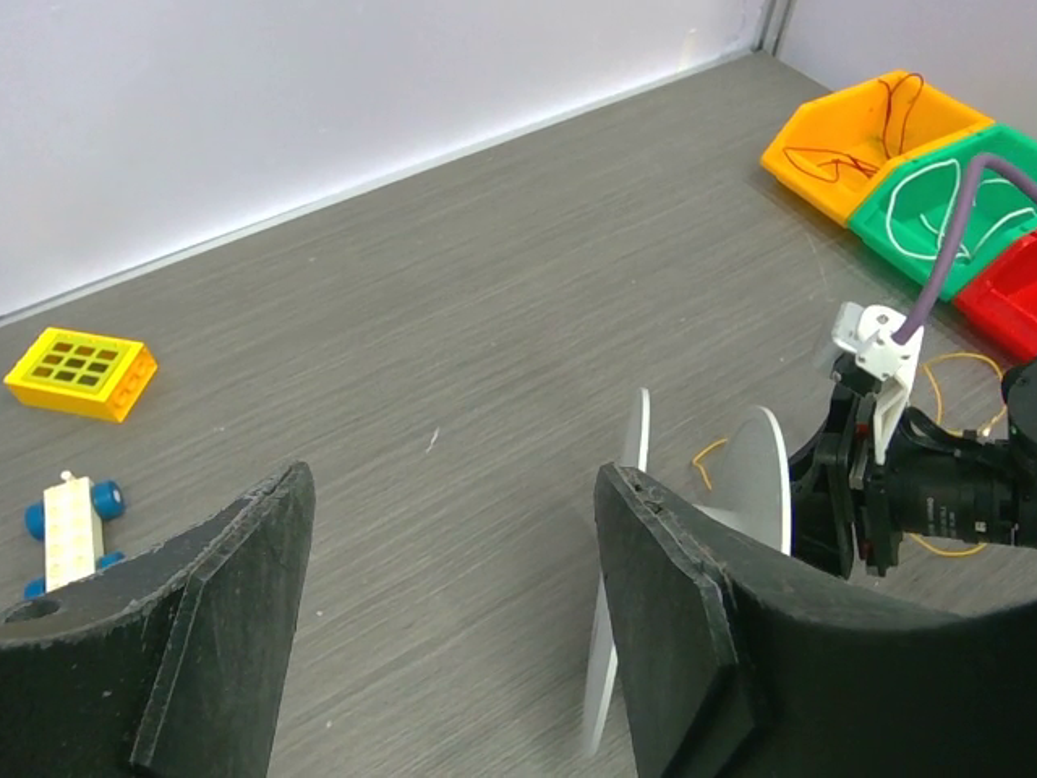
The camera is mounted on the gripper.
Query: How long is the yellow brick at (80, 373), measured along its longest visible side (centimeters)?
Result: Roughly 10.5cm.
Query: Hey, how wide's the yellow brick at (80, 373) (centimeters)?
Result: About 6.9cm, judging by the image.
Query: Camera distance of the orange bin at (880, 122) (centimeters)?
Result: 76.2cm from the camera.
Query: depth of the yellow brick at (80, 373)
(in centimeters)
Result: The camera is 57.7cm from the yellow brick at (80, 373).
